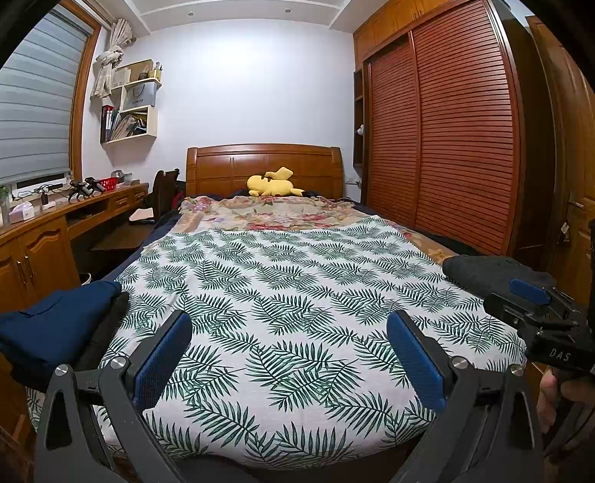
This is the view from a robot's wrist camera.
<question>The spot at (x=353, y=125) is how far from the camera? Use a full sentence.</question>
<answer>The picture puts the spot at (x=353, y=125) at a depth of 2.14 metres.</answer>
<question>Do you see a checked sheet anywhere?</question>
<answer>no</answer>
<question>Find the depth of the wooden headboard. Use a full sentence.</question>
<answer>The wooden headboard appears at a camera distance of 2.00 metres.</answer>
<question>The spot at (x=226, y=175) is how far from the camera? Use a full sentence.</question>
<answer>The spot at (x=226, y=175) lies at roughly 1.94 metres from the camera.</answer>
<question>Say the depth of the leaf-print sheet near (x=287, y=281). Use a full sentence.</question>
<answer>The distance from the camera to the leaf-print sheet near (x=287, y=281) comes out to 0.69 metres.</answer>
<question>How far away from the viewer does the yellow plush toy sit? Use a full sentence.</question>
<answer>From the viewpoint of this photo, the yellow plush toy is 1.88 metres away.</answer>
